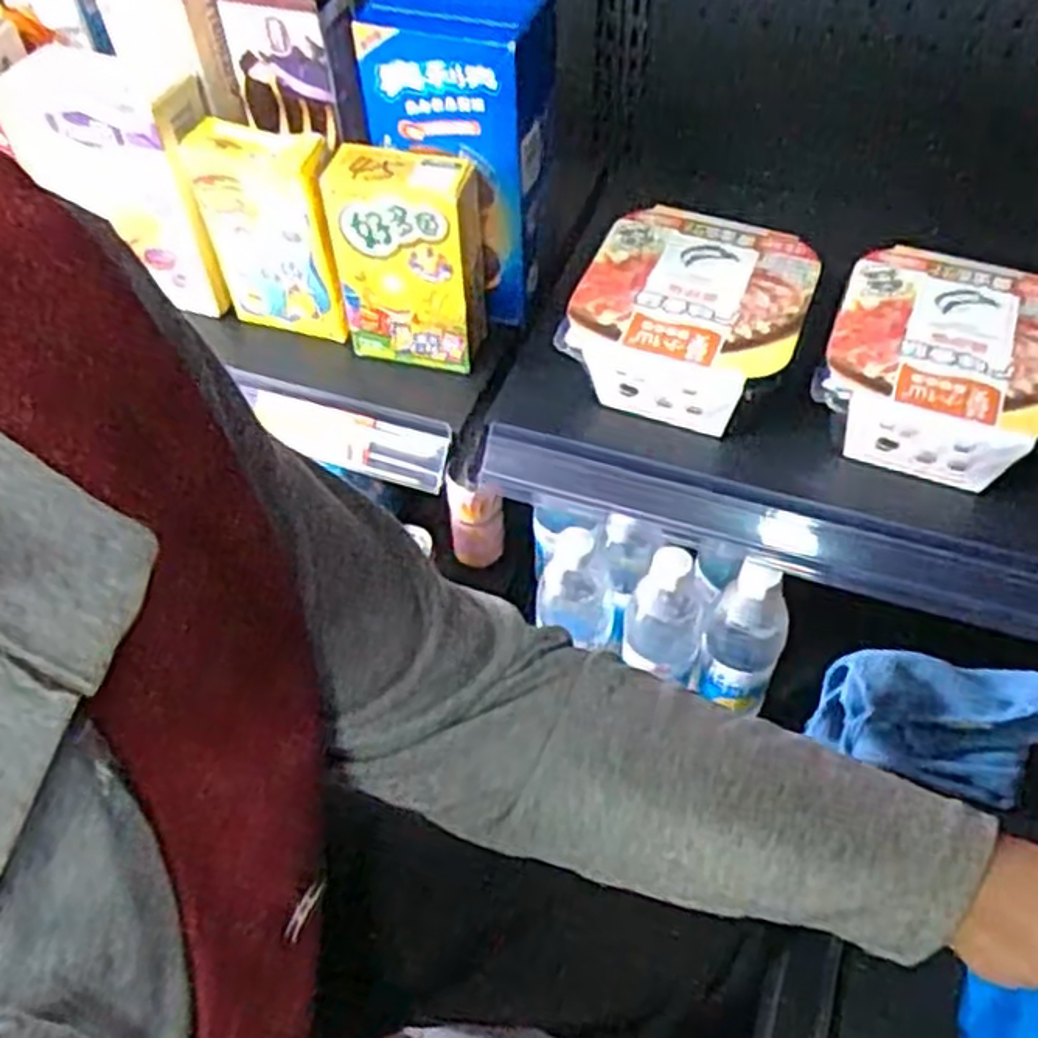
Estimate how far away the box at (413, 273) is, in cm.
66.3
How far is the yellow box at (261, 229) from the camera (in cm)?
68.0
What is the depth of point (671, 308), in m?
0.635
